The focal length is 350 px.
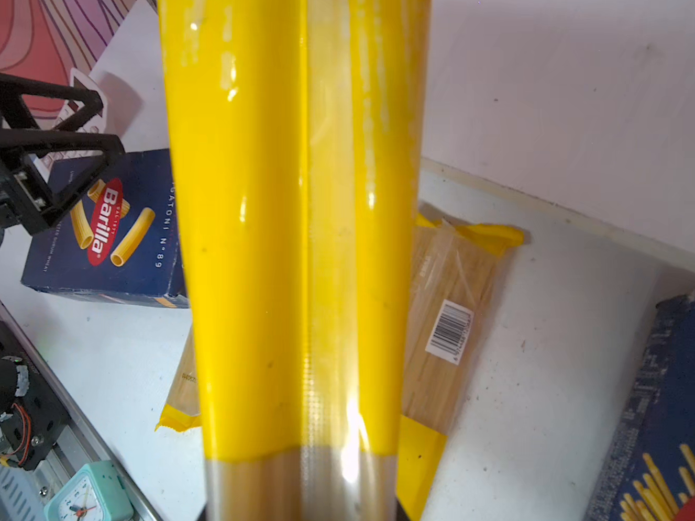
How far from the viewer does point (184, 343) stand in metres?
0.341

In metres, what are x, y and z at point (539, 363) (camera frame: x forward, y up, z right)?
(0.275, -0.071, 0.136)

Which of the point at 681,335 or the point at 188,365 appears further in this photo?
the point at 188,365

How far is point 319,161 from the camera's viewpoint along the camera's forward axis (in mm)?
59

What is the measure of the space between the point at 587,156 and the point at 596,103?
3.5 centimetres

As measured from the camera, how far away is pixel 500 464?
0.260 meters

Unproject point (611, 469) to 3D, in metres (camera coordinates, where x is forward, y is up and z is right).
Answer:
(0.232, -0.119, 0.155)

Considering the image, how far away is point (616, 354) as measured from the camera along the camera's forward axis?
26.8cm

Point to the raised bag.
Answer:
(291,239)

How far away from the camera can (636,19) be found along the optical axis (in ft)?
0.876

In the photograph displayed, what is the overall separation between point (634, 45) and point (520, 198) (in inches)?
4.40

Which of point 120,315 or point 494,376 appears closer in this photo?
point 494,376

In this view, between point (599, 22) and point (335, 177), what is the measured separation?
0.992 feet

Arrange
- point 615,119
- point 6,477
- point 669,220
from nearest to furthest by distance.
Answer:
point 669,220, point 615,119, point 6,477

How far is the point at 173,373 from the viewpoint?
334mm

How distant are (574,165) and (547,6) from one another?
0.396 feet

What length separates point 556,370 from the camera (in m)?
0.272

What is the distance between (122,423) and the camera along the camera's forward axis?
1.081ft
